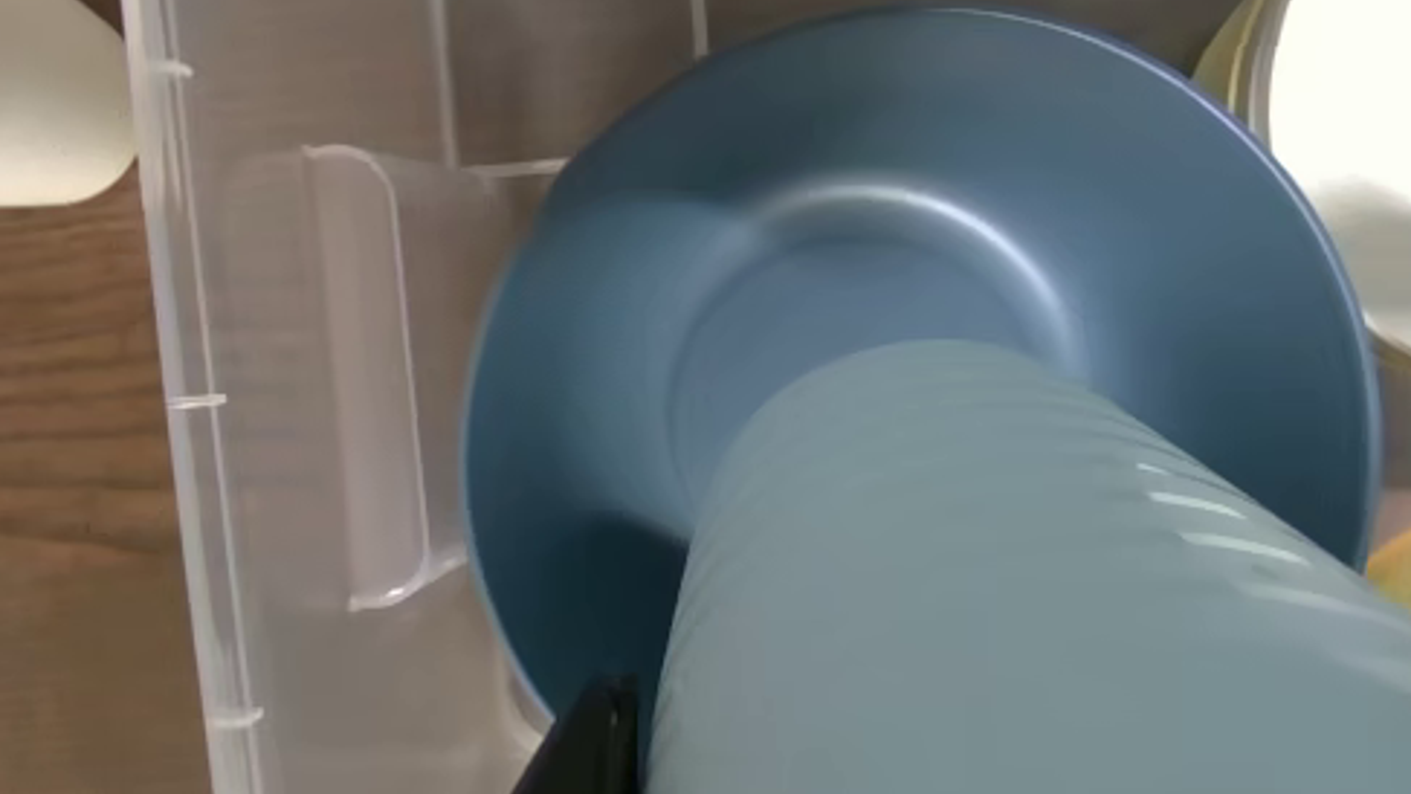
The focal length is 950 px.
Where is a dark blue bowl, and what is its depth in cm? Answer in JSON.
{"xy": [919, 175], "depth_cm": 22.0}
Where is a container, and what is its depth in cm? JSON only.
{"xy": [424, 15], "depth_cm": 26.9}
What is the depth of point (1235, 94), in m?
0.205
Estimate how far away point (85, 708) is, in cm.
29.0
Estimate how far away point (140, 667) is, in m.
0.288
